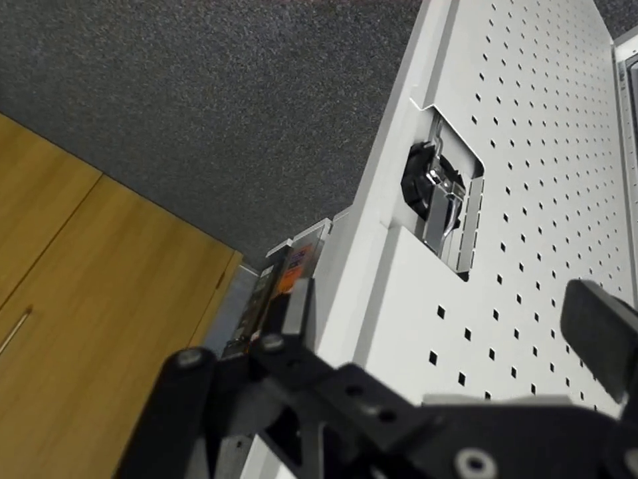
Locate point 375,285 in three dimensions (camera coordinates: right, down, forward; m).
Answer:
(0.040, 0.032, 0.321)

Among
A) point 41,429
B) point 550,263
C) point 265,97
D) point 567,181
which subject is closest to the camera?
point 550,263

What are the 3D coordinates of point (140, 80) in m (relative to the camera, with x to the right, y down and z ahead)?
(-0.705, -0.631, 1.859)

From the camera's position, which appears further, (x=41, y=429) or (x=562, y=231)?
(x=41, y=429)

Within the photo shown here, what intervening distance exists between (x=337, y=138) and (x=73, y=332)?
5.106ft

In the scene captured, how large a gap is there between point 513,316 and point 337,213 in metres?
1.77

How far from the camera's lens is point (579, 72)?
32.40 inches

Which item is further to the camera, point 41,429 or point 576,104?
point 41,429

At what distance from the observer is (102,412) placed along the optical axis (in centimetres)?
221.0

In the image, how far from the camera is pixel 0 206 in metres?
2.20

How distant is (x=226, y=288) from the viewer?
271.0 cm

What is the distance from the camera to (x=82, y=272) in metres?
2.32

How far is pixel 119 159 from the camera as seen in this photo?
235.9 cm

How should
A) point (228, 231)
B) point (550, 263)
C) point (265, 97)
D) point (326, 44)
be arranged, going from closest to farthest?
point (550, 263)
point (326, 44)
point (265, 97)
point (228, 231)

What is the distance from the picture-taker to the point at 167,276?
2544 mm

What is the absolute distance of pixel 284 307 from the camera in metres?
0.14

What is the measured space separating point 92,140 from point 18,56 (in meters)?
0.46

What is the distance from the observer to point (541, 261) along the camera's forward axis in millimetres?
502

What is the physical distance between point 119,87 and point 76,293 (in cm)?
101.8

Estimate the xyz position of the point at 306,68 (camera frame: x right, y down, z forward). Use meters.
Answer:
(-0.042, -0.585, 1.565)

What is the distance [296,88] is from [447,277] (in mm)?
1416

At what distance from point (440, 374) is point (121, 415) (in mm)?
2299

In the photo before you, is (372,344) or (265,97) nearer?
(372,344)
